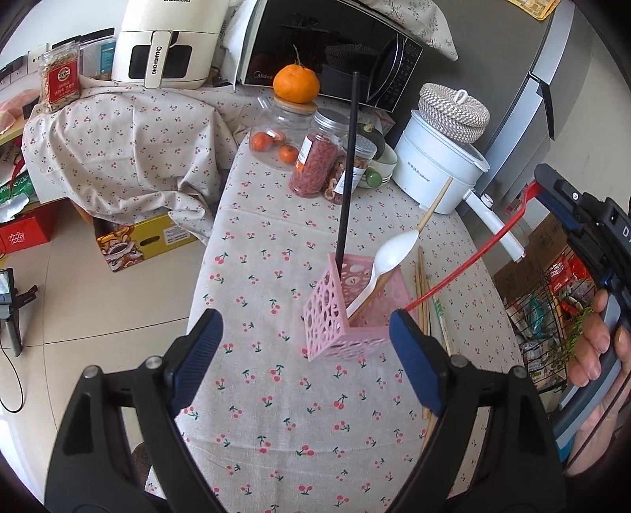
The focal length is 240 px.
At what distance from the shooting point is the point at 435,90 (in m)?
0.368

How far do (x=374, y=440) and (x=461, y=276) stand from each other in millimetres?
364

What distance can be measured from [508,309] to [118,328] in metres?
1.011

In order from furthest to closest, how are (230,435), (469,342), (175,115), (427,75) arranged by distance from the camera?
(427,75)
(175,115)
(469,342)
(230,435)

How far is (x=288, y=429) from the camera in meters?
0.185

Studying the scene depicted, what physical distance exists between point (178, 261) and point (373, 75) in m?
0.718

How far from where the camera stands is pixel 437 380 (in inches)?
2.45

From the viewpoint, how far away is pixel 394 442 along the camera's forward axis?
0.193 meters

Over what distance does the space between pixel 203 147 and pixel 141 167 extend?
143 mm

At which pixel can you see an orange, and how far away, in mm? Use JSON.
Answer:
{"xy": [297, 84], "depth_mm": 333}

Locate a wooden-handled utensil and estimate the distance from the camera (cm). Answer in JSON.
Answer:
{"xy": [434, 205], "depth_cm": 21.5}

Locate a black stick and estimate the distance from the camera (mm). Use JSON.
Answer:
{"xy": [348, 166], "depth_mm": 154}

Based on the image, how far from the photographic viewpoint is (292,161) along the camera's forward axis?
44.8cm

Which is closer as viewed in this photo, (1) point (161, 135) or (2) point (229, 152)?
(1) point (161, 135)

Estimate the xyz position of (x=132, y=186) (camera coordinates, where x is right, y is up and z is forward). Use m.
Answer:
(-0.380, 0.137, 0.424)

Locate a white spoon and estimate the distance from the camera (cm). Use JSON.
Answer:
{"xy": [389, 257], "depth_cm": 20.0}

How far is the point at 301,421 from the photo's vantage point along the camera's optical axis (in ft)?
0.636

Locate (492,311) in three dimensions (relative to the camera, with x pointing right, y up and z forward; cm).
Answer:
(38.9, -13.2, 38.0)

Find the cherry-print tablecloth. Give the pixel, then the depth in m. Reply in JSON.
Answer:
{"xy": [300, 403], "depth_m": 0.207}

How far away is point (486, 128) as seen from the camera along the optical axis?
50.1 cm

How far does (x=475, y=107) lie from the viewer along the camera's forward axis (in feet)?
1.199

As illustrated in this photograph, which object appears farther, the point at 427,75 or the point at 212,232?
the point at 427,75
